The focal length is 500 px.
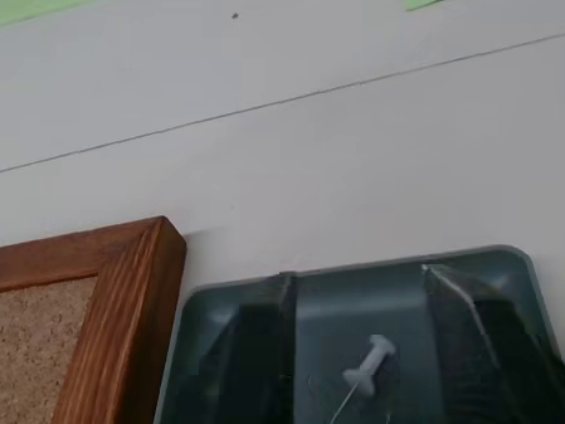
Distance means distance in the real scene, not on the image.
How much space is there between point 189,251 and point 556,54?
15.4cm

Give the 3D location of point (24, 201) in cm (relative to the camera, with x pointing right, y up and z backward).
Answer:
(-10.9, 0.4, -21.5)

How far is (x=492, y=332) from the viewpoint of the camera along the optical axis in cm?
6.6

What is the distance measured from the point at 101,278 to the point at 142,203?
0.04 meters

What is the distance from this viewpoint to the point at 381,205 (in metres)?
0.16

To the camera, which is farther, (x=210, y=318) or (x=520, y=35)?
(x=520, y=35)

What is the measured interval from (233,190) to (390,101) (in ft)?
0.23

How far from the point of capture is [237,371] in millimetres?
66

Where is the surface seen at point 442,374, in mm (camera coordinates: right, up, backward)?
(29, -30, -87)

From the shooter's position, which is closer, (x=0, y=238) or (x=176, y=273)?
(x=176, y=273)

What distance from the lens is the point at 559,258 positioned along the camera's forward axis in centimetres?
12.9

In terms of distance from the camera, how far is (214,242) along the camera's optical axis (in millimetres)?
169

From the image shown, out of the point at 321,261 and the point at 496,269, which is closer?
the point at 496,269

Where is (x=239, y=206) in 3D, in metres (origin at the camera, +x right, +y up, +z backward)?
(-0.015, 0.001, -0.175)

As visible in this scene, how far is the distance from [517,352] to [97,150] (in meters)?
0.20

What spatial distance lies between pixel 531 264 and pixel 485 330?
62 millimetres

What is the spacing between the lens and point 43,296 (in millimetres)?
160

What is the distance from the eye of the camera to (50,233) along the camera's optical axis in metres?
0.20

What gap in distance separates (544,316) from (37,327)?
142 mm

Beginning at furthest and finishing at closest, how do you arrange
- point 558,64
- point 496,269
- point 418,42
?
point 418,42 > point 558,64 > point 496,269

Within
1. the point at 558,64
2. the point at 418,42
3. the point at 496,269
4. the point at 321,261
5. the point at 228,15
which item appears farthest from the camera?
the point at 228,15

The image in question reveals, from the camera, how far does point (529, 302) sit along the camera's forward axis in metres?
0.12

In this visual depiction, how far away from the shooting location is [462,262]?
0.13 meters
